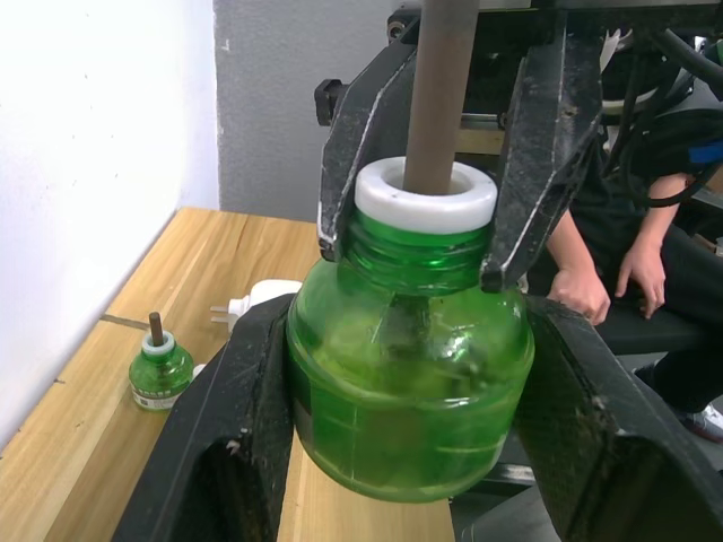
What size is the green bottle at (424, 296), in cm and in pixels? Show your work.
Actual span ≈ 5.7 cm
Edge pixels: (357, 492), (469, 168)
Span in pixels = √((469 − 357)² + (492 − 168)²) = 343 px
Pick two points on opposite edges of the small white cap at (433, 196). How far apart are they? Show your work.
Actual span ≈ 2.1 cm
Edge pixels: (356, 189), (495, 203)
Span in pixels = √((495 − 356)² + (203 − 189)²) = 140 px
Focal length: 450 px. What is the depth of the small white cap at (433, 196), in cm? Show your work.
Depth = focal length × actual span / span in pixels = 450 × 2.1 / 140 = 6.8 cm
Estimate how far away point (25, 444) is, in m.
0.27
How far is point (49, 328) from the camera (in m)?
0.31
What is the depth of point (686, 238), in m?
0.88
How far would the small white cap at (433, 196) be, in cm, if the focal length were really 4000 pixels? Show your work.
Depth = focal length × actual span / span in pixels = 4000 × 2.1 / 140 = 60.0 cm
